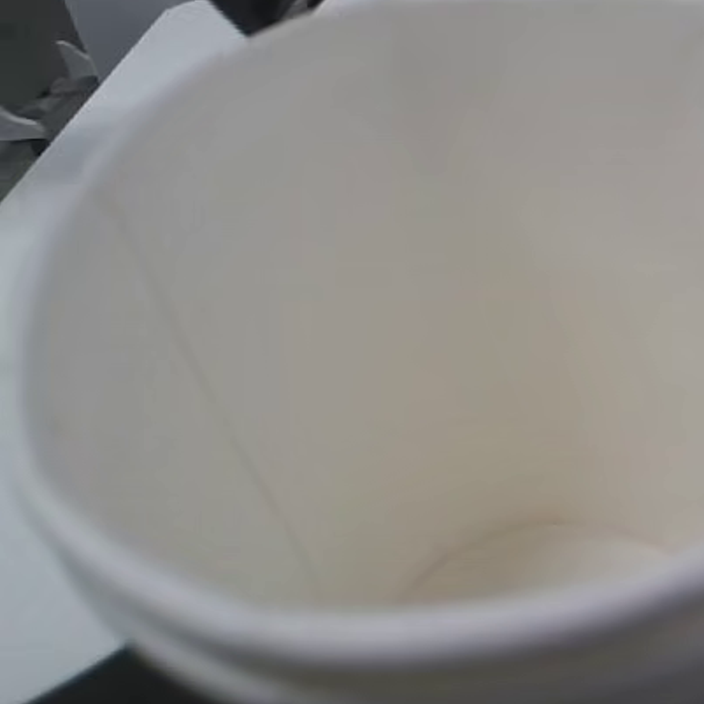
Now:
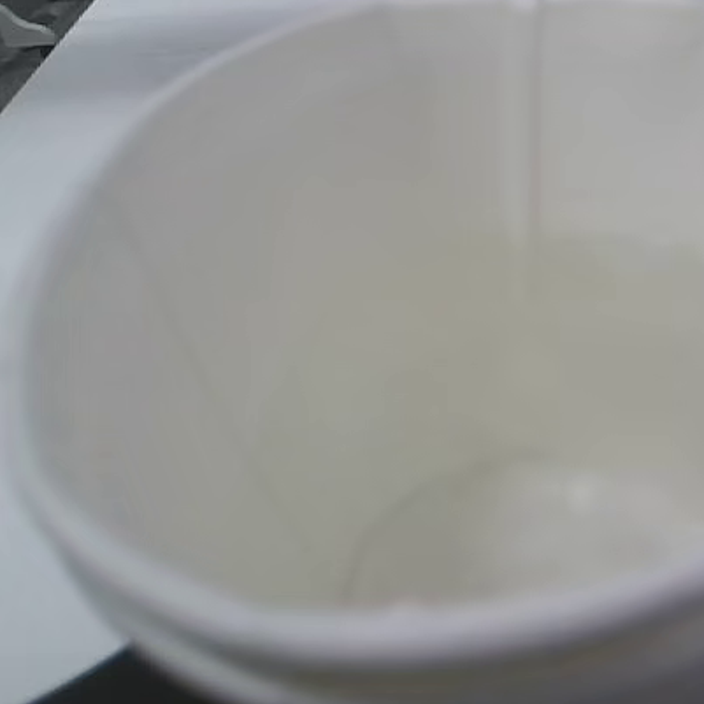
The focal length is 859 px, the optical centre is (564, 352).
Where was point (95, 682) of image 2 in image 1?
on the gripper
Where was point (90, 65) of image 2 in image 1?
[90, 154]
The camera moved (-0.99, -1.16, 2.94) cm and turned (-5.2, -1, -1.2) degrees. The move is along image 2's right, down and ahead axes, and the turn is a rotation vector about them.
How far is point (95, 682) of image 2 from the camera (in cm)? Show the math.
Same point in image 1: it moves with the camera, so can't triangulate
Estimated depth ≈ 7.4 cm
